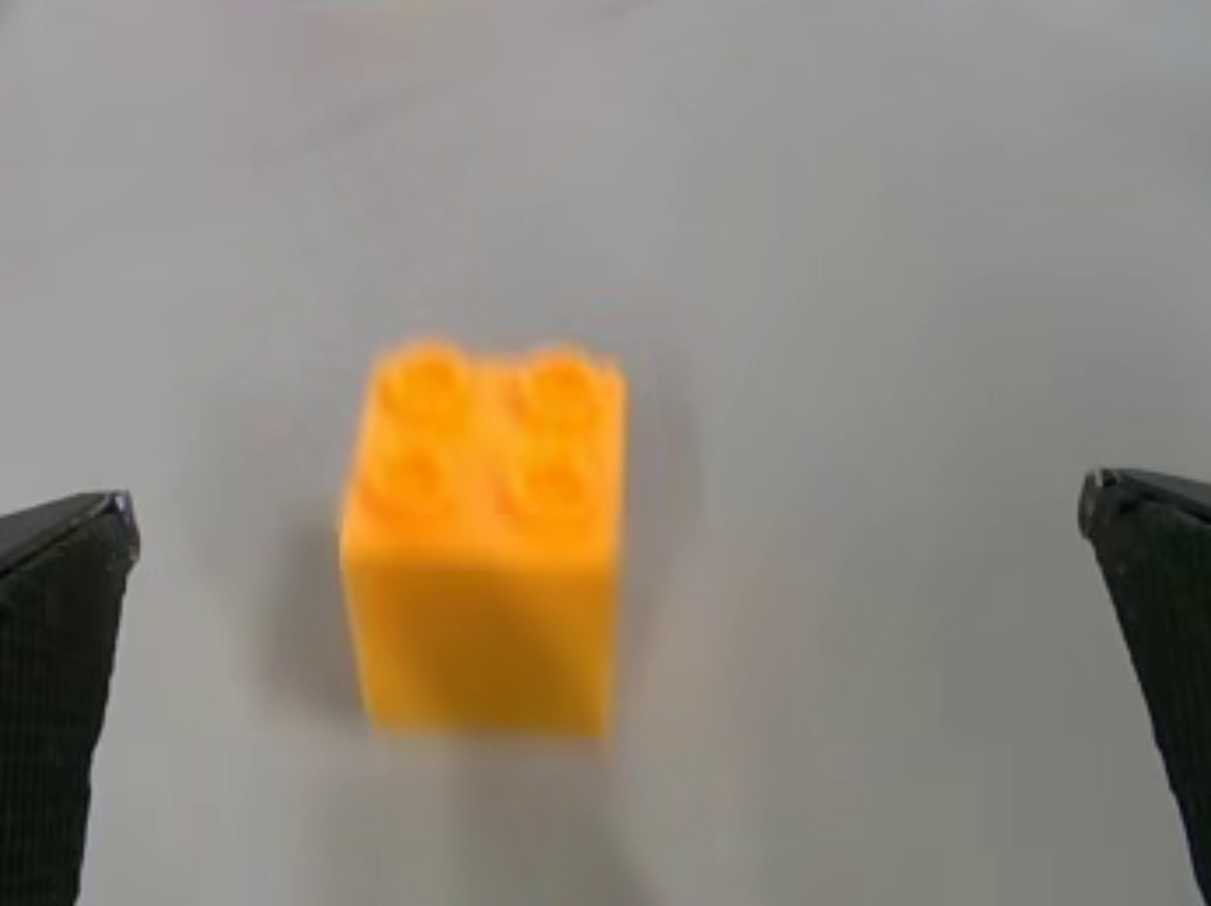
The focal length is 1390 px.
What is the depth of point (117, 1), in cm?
30.7
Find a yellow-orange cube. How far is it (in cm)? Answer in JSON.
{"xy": [481, 529], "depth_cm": 15.1}
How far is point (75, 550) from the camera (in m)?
0.091
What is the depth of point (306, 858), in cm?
16.3
